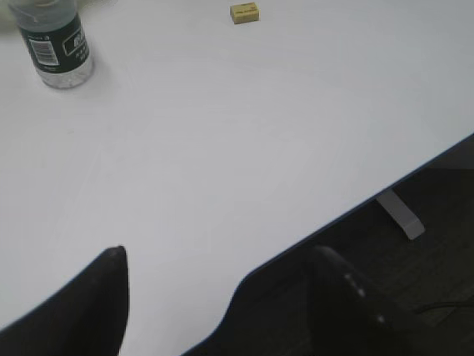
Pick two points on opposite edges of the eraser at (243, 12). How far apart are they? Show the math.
Physical size ~ 3.4 cm
Edges: (231, 15), (259, 10)
Size in the image = sqrt((259 - 231)**2 + (15 - 10)**2) = 28 px
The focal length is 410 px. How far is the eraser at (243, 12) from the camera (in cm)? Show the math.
Depth = focal length * physical size / size in the image = 410 * 3.4 / 28 = 49.8 cm
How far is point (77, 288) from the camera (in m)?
0.092
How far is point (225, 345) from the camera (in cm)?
91.5
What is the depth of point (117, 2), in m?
0.513
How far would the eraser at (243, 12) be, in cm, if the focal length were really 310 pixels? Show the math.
Depth = focal length * physical size / size in the image = 310 * 3.4 / 28 = 37.6 cm
